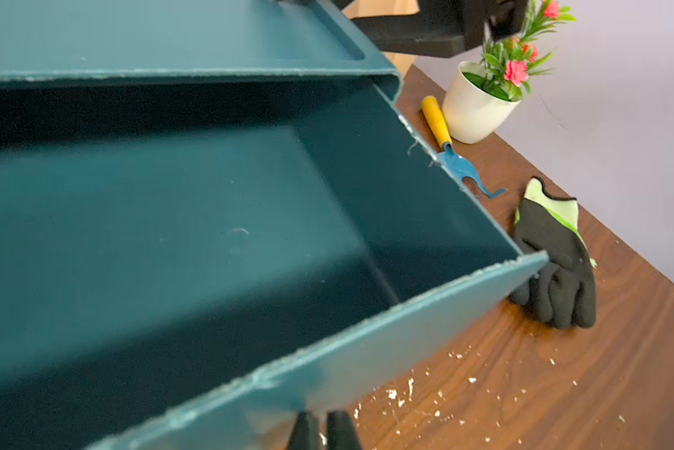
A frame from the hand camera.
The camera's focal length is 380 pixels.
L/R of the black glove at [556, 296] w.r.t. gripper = right
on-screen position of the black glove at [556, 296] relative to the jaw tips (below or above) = above
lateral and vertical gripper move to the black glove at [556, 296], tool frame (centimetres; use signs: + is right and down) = [25.1, 17.4]
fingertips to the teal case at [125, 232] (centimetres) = 9.0
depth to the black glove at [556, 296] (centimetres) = 39.9
